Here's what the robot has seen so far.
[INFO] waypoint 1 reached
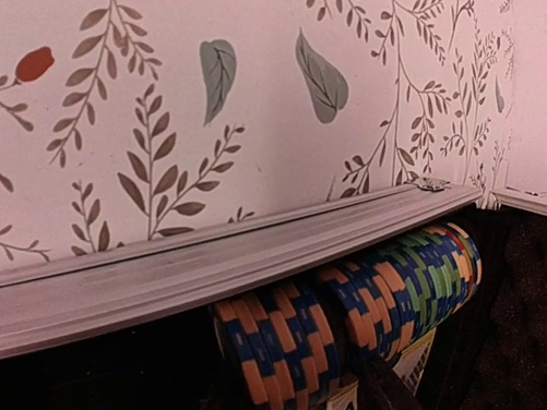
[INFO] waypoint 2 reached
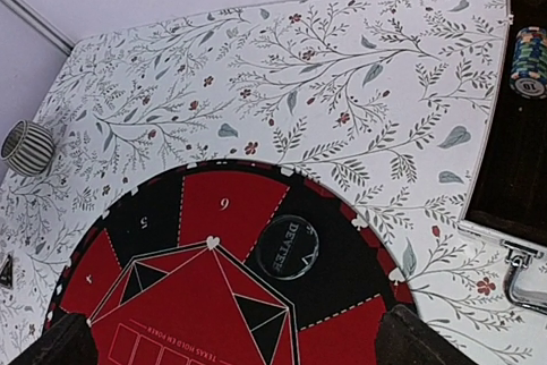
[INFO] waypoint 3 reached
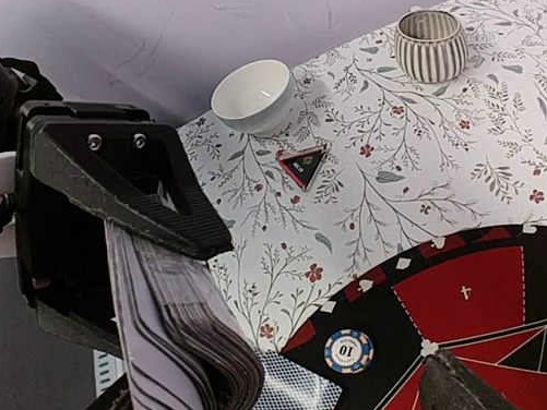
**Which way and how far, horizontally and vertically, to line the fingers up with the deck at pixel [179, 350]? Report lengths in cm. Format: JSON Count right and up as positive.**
{"right_cm": -2.4, "up_cm": 2.7}

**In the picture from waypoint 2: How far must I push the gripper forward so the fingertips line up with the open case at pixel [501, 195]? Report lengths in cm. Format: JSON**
{"answer_cm": 14.0}

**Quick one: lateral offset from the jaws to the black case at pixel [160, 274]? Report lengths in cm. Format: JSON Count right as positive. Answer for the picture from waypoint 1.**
{"right_cm": -3.0}

